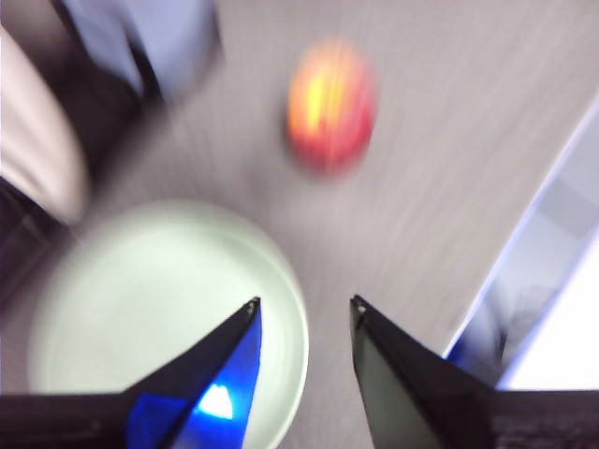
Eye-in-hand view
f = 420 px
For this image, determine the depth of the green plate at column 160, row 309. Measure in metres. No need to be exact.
0.33 meters.
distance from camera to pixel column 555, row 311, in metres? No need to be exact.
0.33 meters.
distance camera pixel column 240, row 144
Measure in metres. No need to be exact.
0.37 meters.
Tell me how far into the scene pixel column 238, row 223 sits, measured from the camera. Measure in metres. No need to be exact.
0.35 meters.
